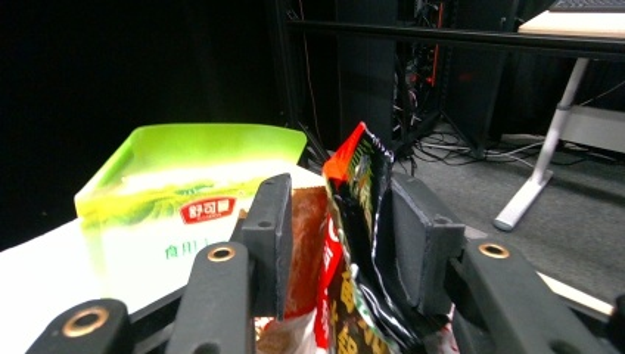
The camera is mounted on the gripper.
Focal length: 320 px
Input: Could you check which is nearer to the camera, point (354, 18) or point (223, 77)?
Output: It's point (223, 77).
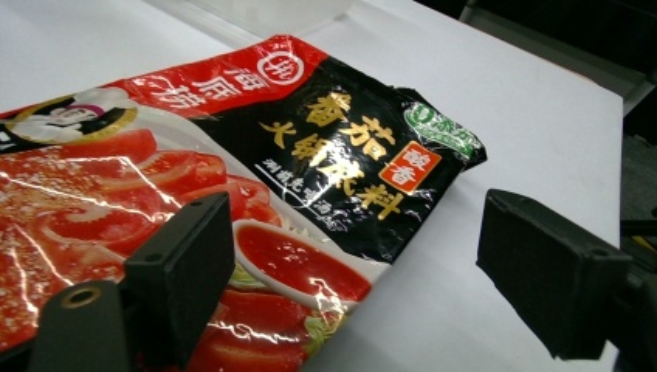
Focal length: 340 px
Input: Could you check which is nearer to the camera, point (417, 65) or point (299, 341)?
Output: It's point (299, 341).
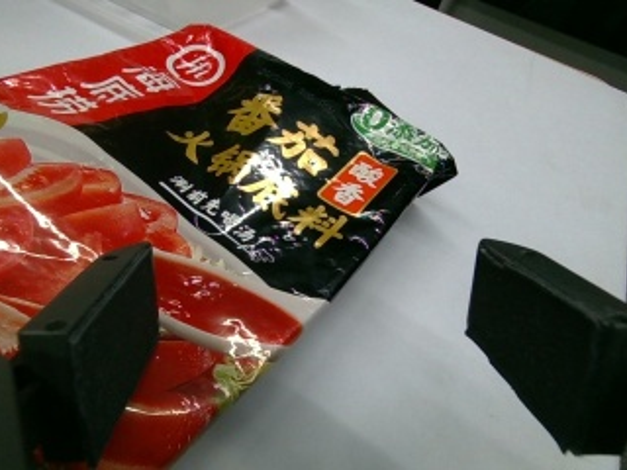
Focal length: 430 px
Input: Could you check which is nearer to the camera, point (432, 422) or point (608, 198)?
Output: It's point (432, 422).
